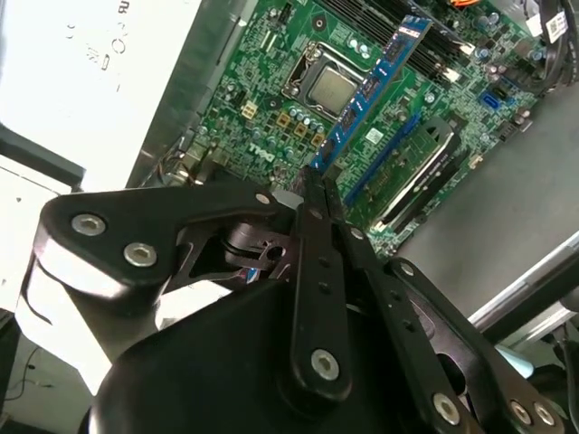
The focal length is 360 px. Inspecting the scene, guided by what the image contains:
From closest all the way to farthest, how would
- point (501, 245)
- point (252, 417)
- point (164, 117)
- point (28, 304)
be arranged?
1. point (252, 417)
2. point (28, 304)
3. point (164, 117)
4. point (501, 245)

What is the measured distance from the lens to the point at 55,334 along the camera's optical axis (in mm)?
80

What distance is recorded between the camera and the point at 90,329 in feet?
0.225

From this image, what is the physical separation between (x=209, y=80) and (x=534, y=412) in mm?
308

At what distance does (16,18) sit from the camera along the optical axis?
16.3cm

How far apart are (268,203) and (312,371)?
0.062 metres

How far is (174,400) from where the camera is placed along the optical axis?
0.182 feet

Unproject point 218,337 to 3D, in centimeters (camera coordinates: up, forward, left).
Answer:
(-2.4, 6.9, 1.4)

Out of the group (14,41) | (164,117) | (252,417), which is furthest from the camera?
(164,117)

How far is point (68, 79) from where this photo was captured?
0.579 feet

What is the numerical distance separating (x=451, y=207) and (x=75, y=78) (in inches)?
12.61

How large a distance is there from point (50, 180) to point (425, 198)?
310mm

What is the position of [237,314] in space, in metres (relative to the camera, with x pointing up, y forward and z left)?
(-0.021, 0.076, 0.011)

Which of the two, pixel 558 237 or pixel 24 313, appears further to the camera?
pixel 558 237

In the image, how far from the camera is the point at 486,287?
0.825 ft

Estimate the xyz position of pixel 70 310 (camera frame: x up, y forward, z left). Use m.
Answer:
(-0.020, 0.072, 0.044)

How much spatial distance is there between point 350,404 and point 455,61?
291 millimetres

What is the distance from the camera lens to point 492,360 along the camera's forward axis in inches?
3.71

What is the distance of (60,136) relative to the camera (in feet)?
0.631

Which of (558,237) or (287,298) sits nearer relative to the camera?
(287,298)

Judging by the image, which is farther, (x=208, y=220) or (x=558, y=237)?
(x=558, y=237)

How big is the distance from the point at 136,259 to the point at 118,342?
0.016 metres

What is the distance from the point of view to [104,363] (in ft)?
0.222
